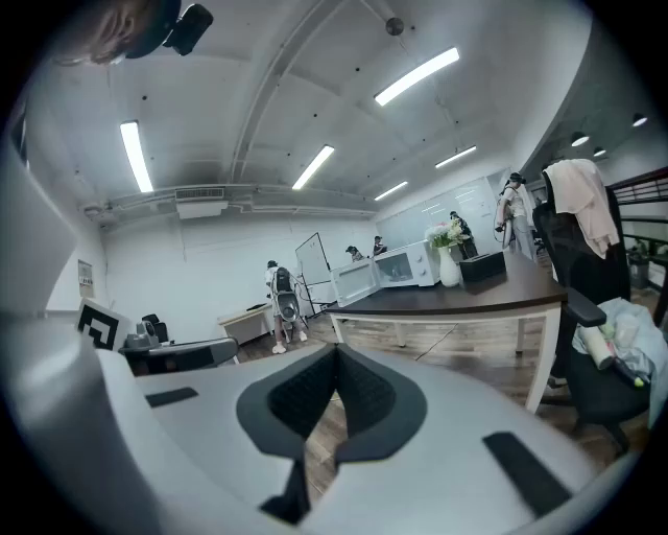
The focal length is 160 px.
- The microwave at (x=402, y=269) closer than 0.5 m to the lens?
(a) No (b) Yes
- a
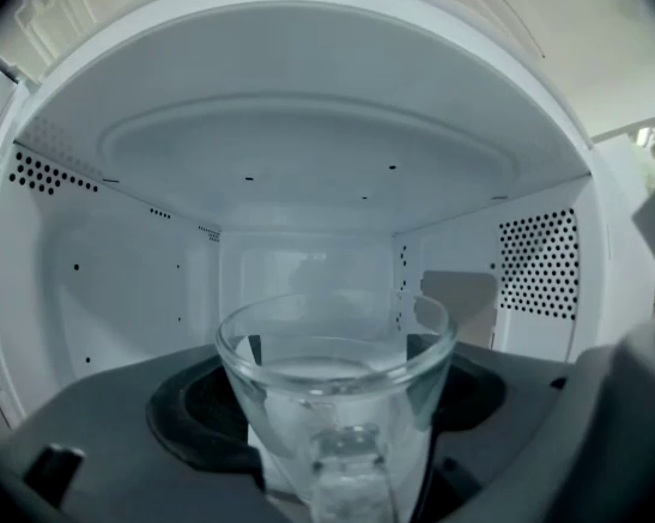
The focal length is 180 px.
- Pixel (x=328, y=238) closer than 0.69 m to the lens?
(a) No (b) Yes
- b
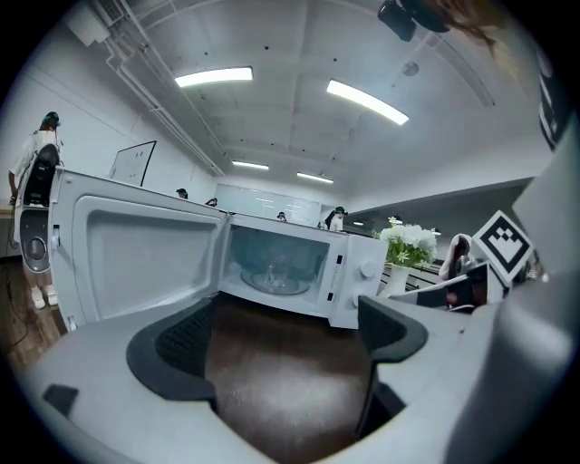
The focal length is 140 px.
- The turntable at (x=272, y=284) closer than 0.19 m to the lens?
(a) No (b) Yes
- a
